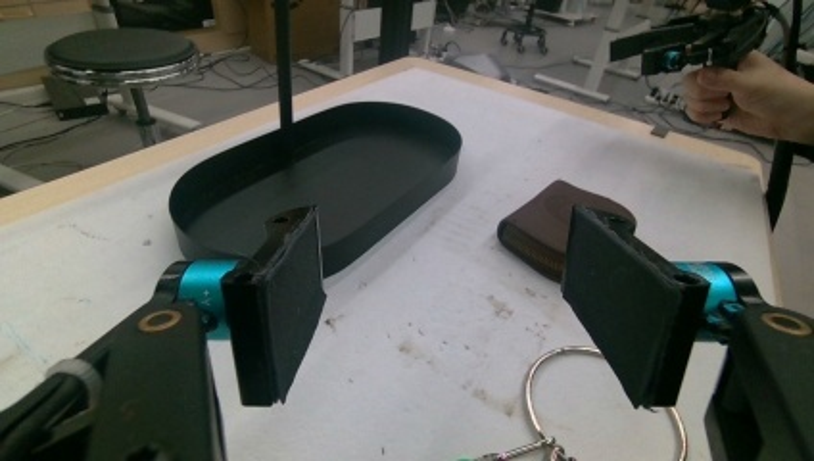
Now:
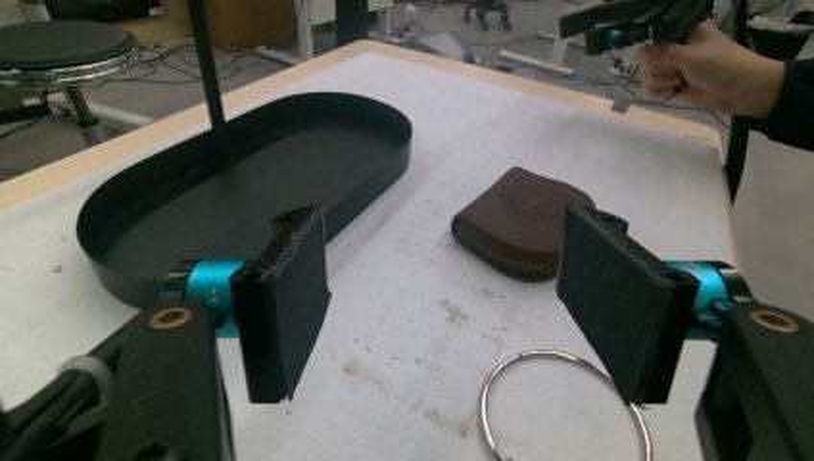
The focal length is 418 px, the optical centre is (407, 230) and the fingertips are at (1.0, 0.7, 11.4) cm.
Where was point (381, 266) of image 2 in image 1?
[431, 261]
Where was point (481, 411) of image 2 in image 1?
[525, 395]
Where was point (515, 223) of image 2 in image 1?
[559, 230]
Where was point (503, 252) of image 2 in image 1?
[548, 256]
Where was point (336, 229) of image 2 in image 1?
[390, 226]
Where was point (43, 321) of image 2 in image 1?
[137, 285]
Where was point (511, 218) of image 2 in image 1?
[555, 225]
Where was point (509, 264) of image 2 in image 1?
[552, 267]
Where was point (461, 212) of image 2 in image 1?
[507, 218]
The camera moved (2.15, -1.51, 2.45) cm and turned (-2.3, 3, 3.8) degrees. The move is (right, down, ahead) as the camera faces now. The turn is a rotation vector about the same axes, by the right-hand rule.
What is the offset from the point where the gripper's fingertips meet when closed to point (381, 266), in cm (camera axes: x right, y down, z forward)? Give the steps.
Match in image 1: (431, 261)
Lens distortion: small
Corrected for the turn = (431, 261) rotated by (2.3, -3, -3.8) degrees = (411, 243)
Shift in x = 411 - 381 = 30 px
Pixels from centre = 411 - 407 = 4 px
Depth = (focal length × move right - pixels from centre × move ahead) / shift = (418 × 2.15 - 4 × 2.45) / 30 = (898.7 - 9.8) / 30 = 888.9 / 30 = 29.6 cm
Right of the camera = (x - centre x) × depth / focal length = (381 - 407) × 29.6 / 418 = -1.8 cm
Down from the camera = (y - centre y) × depth / focal length = (266 - 230) × 29.6 / 418 = 2.5 cm
From the fingertips = (right, down, depth) - fingertips = (-1.8, 2.5, 29.6) - (1.0, 0.7, 11.4) = (-2.8, 1.8, 18.2) cm
Between the fingers? no
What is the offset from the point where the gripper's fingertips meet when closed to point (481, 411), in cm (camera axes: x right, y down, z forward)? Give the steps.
Match in image 1: (525, 395)
Lens distortion: small
Corrected for the turn = (525, 395) rotated by (2.3, -3, -3.8) degrees = (510, 367)
Shift in y = 367 - 411 = -44 px
Pixels from centre = 367 - 230 = 137 px
Depth = (focal length × move down - pixels from centre × move ahead) / shift = (418 × (-1.51) - 137 × 2.45) / (-44) = (-631.18 - 335.65) / (-44) = -966.83 / (-44) = 22.0 cm
Right of the camera = (x - centre x) × depth / focal length = (481 - 407) × 22.0 / 418 = 3.9 cm
Down from the camera = (y - centre y) × depth / focal length = (411 - 230) × 22.0 / 418 = 9.5 cm
From the fingertips = (right, down, depth) - fingertips = (3.9, 9.5, 22.0) - (1.0, 0.7, 11.4) = (2.9, 8.8, 10.6) cm
Between the fingers? no
